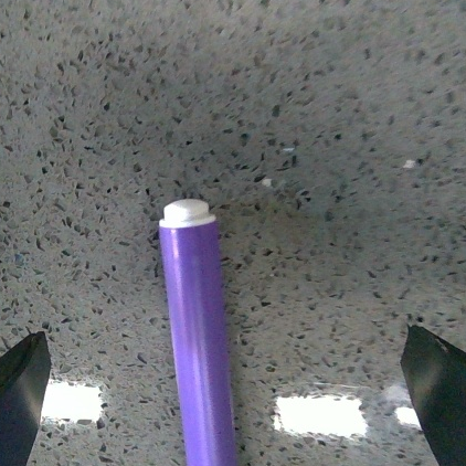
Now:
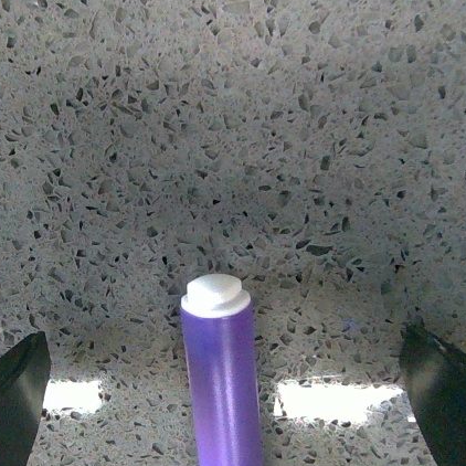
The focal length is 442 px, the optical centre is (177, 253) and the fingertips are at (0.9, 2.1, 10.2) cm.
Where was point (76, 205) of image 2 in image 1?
[76, 146]
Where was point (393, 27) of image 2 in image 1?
[326, 2]
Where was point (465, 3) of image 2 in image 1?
out of view
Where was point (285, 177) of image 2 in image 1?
[244, 122]
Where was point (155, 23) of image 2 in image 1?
out of view
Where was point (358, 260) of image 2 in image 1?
[305, 191]
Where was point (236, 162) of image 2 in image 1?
[204, 110]
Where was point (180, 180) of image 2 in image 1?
[160, 125]
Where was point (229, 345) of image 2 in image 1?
[196, 253]
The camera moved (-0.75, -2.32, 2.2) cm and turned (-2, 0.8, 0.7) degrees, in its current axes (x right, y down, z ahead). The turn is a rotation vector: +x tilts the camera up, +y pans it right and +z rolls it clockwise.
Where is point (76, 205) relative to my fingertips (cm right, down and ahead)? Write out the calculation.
Match in image 1: (76, 146)
Lens distortion: small
Without the rotation = (76, 146) rotated by (2, -0.8, -0.7) degrees = (67, 130)
Shift in y = 130 - 205 = -75 px
Pixels from centre = 130 - 253 = -123 px
Depth = (focal length · move down - pixels from centre · move ahead) / shift = (442 · (-2.32) - (-123) · 2.2) / (-75) = (-1025.44 - (-270.6)) / (-75) = -754.84 / (-75) = 10.1 cm
Right of the camera = (x - centre x) · depth / focal length = (76 - 177) · 10.1 / 442 = -2.3 cm
Down from the camera = (y - centre y) · depth / focal length = (205 - 253) · 10.1 / 442 = -1.1 cm
From the fingertips = (right, down, depth) - fingertips = (-2.3, -1.1, 10.1) - (0.9, 2.1, 10.2) = (-3.2, -3.2, -0.1) cm
Between the fingers? no
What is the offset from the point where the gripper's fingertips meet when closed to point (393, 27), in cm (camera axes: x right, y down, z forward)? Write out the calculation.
Match in image 1: (326, 2)
Lens distortion: small
Without the rotation = (326, 2) rotated by (2, -0.8, -0.7) degrees = (319, -19)
Shift in x = 319 - 393 = -74 px
Pixels from centre = 319 - 177 = 142 px
Depth = (focal length · move right - pixels from centre · move ahead) / shift = (442 · (-0.75) - 142 · 2.2) / (-74) = (-331.5 - 312.4) / (-74) = -643.9 / (-74) = 8.7 cm
Right of the camera = (x - centre x) · depth / focal length = (393 - 177) · 8.7 / 442 = 4.3 cm
Down from the camera = (y - centre y) · depth / focal length = (27 - 253) · 8.7 / 442 = -4.4 cm
From the fingertips = (right, down, depth) - fingertips = (4.3, -4.4, 8.7) - (0.9, 2.1, 10.2) = (3.4, -6.5, -1.5) cm
Between the fingers? no
